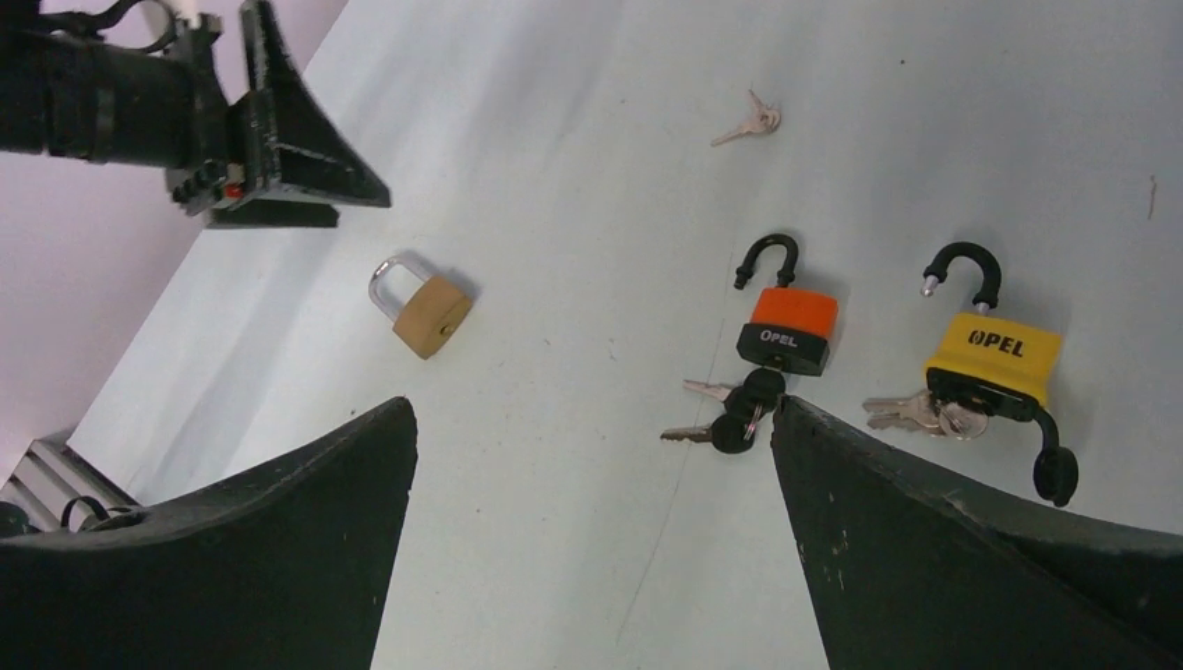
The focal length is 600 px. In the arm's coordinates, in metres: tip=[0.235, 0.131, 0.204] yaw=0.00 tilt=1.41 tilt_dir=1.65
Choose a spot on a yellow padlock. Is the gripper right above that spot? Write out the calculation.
Yellow padlock: at (988, 369)
Going straight down, the gripper lands at: (763, 538)
Gap right in the picture ≈ 0.113 m
Gap up in the picture ≈ 0.058 m
Picture right, in the arm's axes = (cos(yaw), sin(yaw)) = (cos(0.00), sin(0.00)) = (1.000, 0.000)
Picture up, in the arm's axes = (-sin(yaw), cos(yaw)) = (0.000, 1.000)
Move = gap right × picture right + gap up × picture up = 0.113 × (1.000, 0.000) + 0.058 × (0.000, 1.000) = (0.113, 0.058) m
Target = tip + move = (0.235, 0.131) + (0.113, 0.058) = (0.348, 0.189) m
Length of the move = √(0.113² + 0.058²) = 0.127 m
Lined up (within 0.02 m)? 0.127 ≥ 0.02, so no
